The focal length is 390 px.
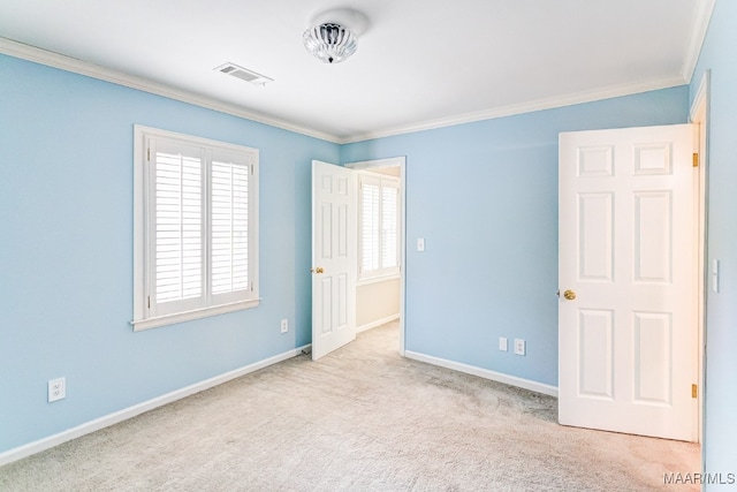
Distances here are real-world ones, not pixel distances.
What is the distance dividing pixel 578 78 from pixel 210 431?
11.4 feet

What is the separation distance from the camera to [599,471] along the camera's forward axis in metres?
2.12

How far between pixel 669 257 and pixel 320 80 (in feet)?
8.43

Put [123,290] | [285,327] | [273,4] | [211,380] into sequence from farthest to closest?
[285,327], [211,380], [123,290], [273,4]

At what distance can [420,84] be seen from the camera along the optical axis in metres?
2.84

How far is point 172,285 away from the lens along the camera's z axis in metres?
2.95

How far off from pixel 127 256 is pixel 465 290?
9.14 feet

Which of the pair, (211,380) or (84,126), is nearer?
(84,126)

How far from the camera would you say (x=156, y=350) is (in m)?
2.89

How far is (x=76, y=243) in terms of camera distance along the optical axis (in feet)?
8.04

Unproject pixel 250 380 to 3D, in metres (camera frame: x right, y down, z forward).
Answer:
(-1.03, 1.18, 3.38)

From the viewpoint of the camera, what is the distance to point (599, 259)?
2527 millimetres

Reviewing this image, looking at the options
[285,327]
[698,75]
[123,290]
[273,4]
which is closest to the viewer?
[273,4]

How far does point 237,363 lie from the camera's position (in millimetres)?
3480

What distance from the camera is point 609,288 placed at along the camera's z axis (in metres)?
2.50

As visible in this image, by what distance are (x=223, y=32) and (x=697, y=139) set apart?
281cm

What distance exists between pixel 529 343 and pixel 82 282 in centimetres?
335

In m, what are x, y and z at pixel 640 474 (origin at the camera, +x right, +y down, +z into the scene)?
(1.47, 1.23, 2.09)

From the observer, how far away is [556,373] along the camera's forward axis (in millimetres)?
3141

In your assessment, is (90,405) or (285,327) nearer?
(90,405)

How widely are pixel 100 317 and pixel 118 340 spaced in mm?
206

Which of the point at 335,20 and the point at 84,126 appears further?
the point at 84,126

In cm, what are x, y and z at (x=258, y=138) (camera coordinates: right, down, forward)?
(-103, -100, 360)
